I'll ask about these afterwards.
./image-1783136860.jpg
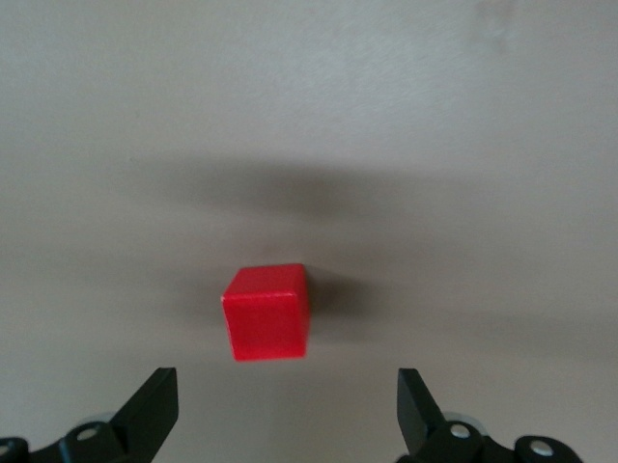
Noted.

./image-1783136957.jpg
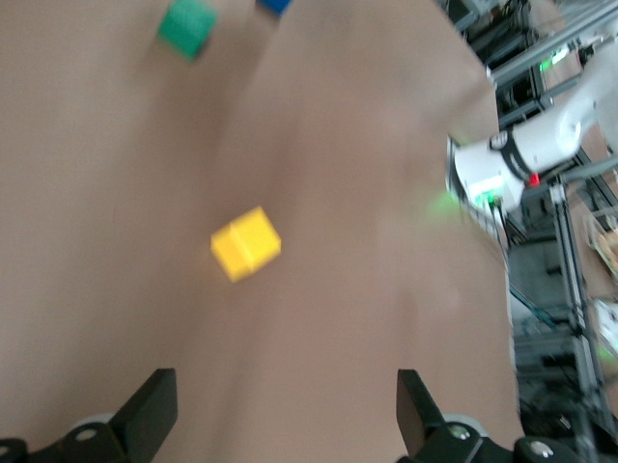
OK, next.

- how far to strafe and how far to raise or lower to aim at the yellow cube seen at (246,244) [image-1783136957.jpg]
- Shift 0.060 meters left and 0.032 meters up.
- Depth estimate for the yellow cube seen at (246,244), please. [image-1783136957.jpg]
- 0.399 meters or so.
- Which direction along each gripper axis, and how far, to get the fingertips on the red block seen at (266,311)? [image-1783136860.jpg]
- 0.019 meters left, 0.008 meters up and 0.071 meters forward.
